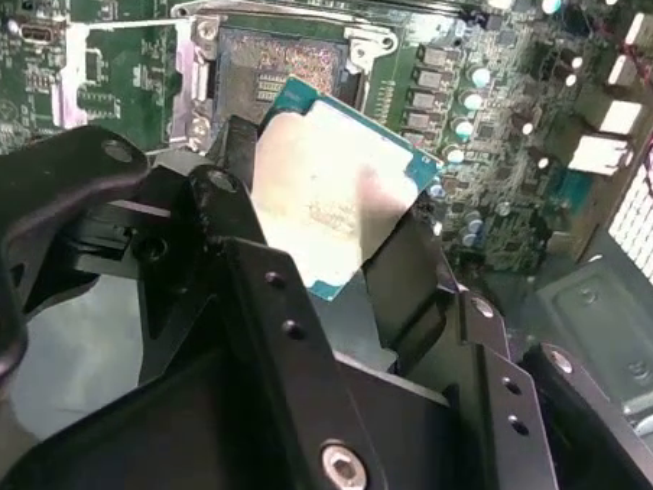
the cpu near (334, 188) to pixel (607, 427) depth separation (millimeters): 42
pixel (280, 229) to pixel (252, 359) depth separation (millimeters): 77
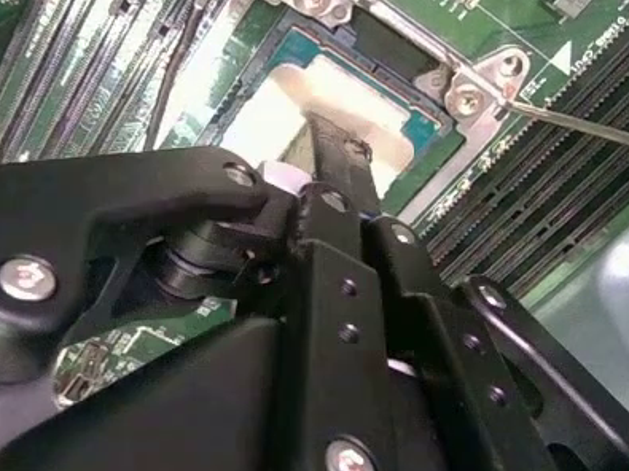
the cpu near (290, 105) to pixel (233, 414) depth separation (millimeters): 83
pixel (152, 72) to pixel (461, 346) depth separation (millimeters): 61
